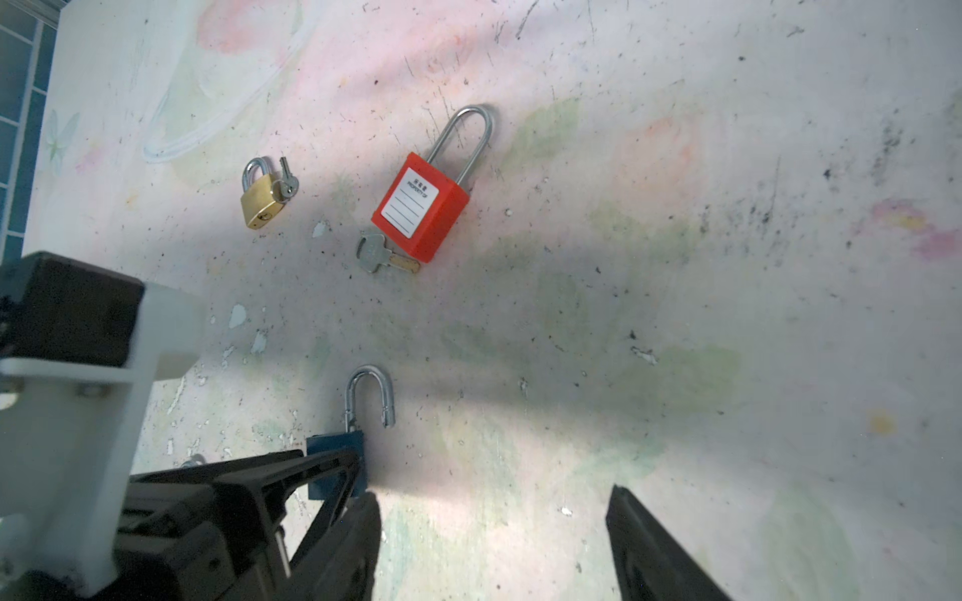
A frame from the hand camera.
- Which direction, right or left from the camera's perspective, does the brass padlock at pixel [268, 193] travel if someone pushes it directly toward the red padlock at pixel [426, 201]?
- right
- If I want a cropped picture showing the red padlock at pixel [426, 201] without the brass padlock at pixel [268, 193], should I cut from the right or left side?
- left
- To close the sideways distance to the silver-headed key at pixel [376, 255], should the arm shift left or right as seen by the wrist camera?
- left
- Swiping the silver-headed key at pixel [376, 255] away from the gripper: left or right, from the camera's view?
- left
